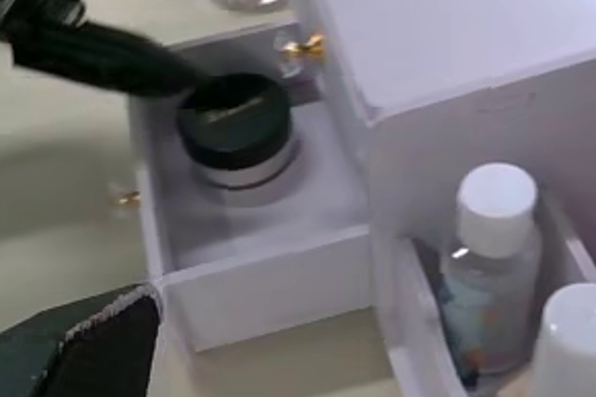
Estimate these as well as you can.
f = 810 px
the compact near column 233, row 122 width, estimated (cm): 5.3
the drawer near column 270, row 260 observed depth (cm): 32.5
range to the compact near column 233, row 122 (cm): 38.6
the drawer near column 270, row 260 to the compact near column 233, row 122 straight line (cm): 9.3
